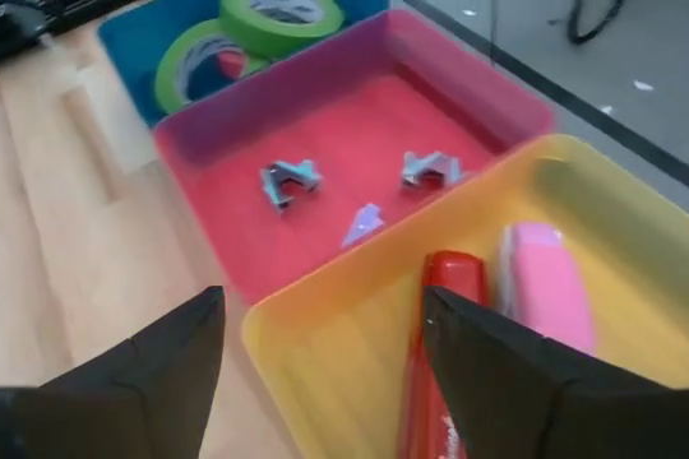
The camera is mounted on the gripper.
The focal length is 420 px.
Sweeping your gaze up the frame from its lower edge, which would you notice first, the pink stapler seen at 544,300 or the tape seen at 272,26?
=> the pink stapler
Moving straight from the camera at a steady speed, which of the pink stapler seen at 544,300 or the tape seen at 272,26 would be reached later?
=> the tape
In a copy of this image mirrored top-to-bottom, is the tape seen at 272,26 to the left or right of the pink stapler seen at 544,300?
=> left
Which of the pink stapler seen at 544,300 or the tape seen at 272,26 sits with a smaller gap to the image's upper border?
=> the tape
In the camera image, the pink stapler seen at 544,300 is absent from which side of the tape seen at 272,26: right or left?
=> left
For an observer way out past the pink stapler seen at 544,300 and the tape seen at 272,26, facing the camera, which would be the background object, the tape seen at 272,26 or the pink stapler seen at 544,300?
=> the pink stapler
